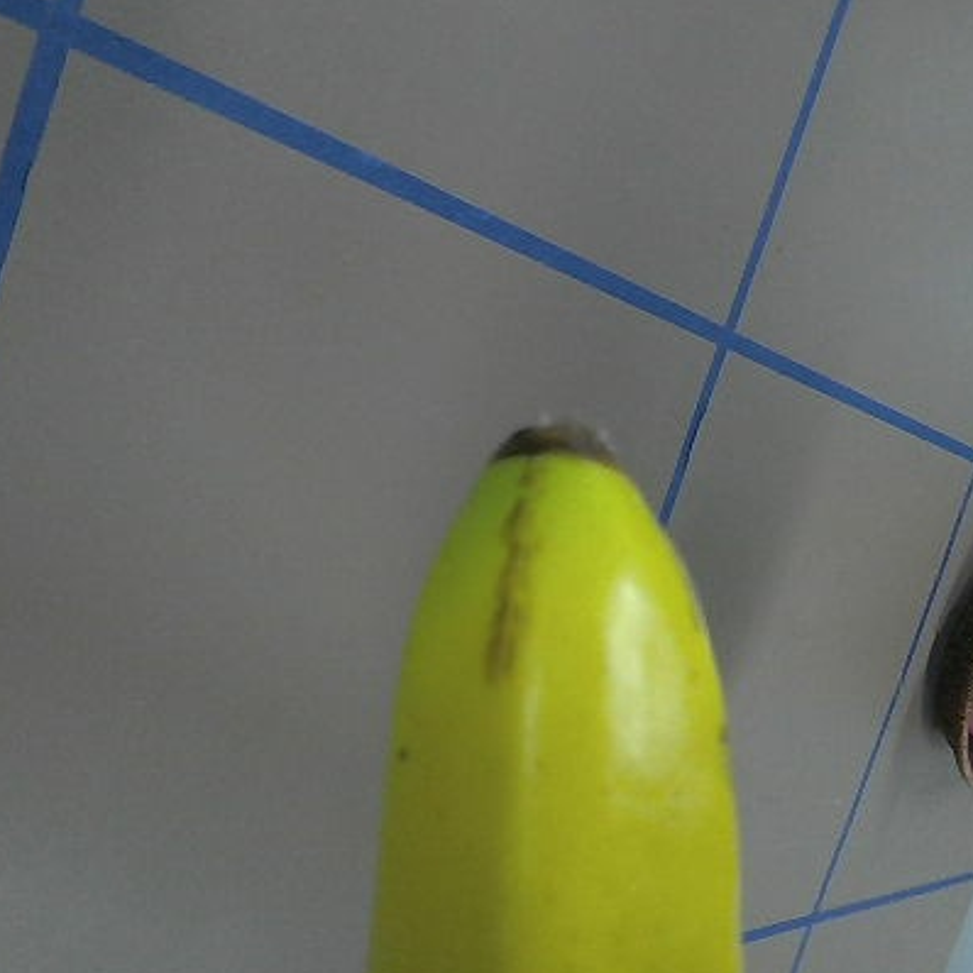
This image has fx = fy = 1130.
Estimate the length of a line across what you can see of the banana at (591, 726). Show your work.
Real size: about 3.7 cm
Opposite edges: (394, 726), (724, 726)
Apparent size = 724 - 394 = 330 px
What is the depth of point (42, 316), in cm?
36.2
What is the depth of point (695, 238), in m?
0.576
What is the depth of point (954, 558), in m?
0.918
